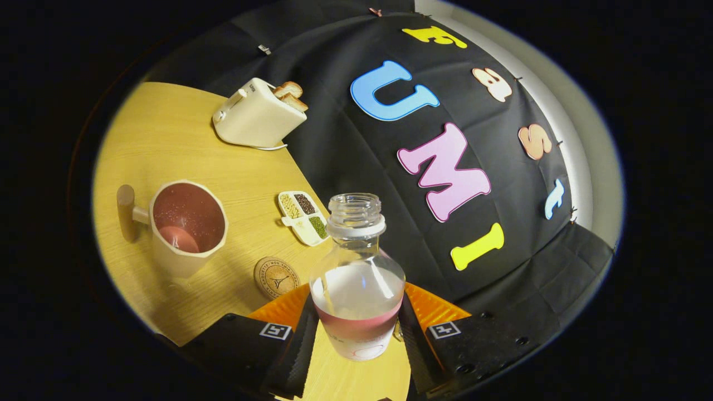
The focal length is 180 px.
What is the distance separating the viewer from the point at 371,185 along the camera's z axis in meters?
0.647

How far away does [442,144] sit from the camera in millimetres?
588

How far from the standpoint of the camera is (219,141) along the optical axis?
296mm

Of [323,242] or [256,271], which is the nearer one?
[256,271]

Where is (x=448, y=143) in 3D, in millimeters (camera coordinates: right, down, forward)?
(325, -275, 584)

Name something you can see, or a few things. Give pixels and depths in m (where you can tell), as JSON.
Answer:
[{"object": "cream toaster", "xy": [257, 113], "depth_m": 0.282}, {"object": "round cork coaster", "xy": [276, 276], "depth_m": 0.237}, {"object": "bottle", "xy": [356, 278], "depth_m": 0.094}, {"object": "cup", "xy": [186, 225]}, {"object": "wooden table", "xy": [167, 128]}]

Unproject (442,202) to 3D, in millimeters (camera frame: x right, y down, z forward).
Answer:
(306, -23, 639)

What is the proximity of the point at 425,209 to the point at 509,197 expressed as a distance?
42.7 cm

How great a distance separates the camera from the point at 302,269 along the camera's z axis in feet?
0.993

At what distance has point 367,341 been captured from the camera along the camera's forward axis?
9.9cm

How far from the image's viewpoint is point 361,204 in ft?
0.301

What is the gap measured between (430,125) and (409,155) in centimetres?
16.0

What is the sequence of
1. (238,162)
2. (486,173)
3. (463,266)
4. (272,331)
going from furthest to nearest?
(463,266) > (486,173) > (238,162) > (272,331)

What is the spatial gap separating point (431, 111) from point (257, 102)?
58.7 centimetres

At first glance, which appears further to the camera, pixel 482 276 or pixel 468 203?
pixel 482 276

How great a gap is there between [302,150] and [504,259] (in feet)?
3.618

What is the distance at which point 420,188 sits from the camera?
63.4cm

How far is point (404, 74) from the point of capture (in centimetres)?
52.6
